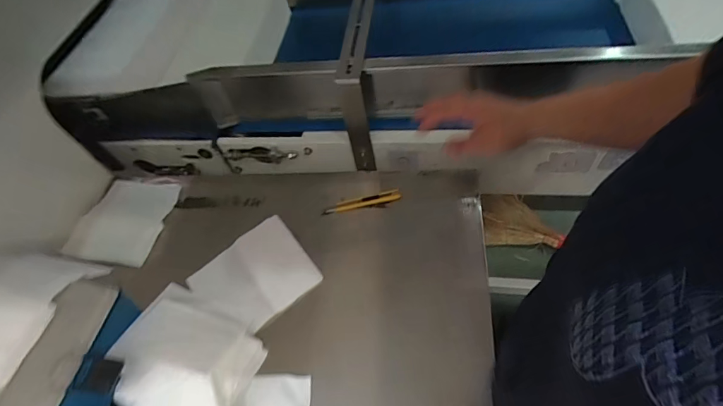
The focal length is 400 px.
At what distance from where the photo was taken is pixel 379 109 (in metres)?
0.721

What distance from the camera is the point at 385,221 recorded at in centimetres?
66.0

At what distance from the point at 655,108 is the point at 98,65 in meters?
1.208

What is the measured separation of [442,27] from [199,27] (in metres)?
0.675

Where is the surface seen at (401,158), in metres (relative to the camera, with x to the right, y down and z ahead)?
(0.076, -0.086, 0.760)

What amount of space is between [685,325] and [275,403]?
46.1cm

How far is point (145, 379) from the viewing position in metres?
0.519

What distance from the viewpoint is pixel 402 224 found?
2.163 feet

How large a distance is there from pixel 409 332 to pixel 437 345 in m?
0.042

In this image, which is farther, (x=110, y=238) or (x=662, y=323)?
(x=110, y=238)

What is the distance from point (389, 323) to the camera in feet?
1.856

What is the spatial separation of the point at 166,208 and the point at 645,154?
0.748 meters

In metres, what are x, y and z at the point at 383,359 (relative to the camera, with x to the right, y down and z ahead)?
(0.030, 0.217, 0.549)

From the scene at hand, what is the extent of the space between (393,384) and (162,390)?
0.300 metres

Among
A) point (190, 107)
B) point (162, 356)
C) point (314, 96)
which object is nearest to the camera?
point (162, 356)

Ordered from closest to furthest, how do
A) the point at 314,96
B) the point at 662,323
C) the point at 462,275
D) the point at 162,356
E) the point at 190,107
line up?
the point at 662,323, the point at 162,356, the point at 462,275, the point at 314,96, the point at 190,107

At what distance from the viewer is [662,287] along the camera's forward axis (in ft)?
0.694

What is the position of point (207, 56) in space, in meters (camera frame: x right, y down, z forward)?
(-0.486, -0.464, 1.250)

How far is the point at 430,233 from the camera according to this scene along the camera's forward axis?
0.640 meters

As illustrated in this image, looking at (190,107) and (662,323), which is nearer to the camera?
(662,323)

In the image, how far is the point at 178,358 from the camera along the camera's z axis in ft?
1.731

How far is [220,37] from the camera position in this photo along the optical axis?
1.161m

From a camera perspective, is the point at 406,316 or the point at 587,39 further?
the point at 587,39
